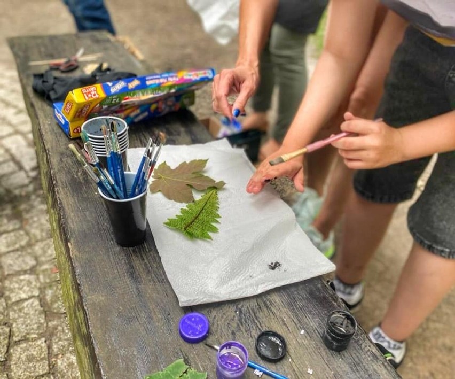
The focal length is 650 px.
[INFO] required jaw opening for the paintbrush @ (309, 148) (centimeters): 1.1
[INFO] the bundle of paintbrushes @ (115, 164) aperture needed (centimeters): 11.5
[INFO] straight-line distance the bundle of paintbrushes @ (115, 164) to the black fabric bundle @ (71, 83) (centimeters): 40.3
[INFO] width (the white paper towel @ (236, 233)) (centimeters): 20.5
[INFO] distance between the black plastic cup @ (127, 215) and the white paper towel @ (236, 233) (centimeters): 16.5
